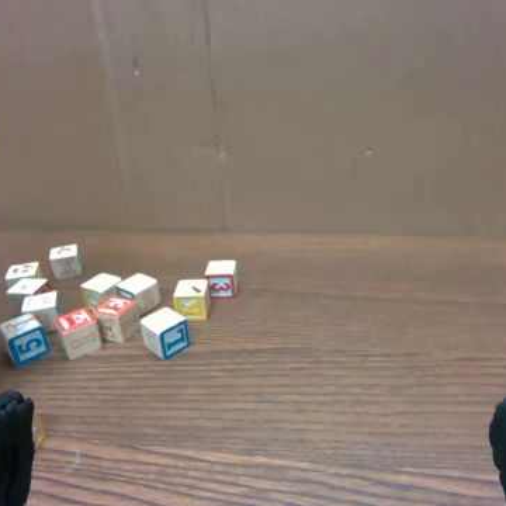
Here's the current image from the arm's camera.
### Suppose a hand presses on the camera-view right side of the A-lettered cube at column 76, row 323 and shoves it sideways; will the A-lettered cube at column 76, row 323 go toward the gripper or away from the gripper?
away from the gripper

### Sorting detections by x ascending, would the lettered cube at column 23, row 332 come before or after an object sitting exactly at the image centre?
before

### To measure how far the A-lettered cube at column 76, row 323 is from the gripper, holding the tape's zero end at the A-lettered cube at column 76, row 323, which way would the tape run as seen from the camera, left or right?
right

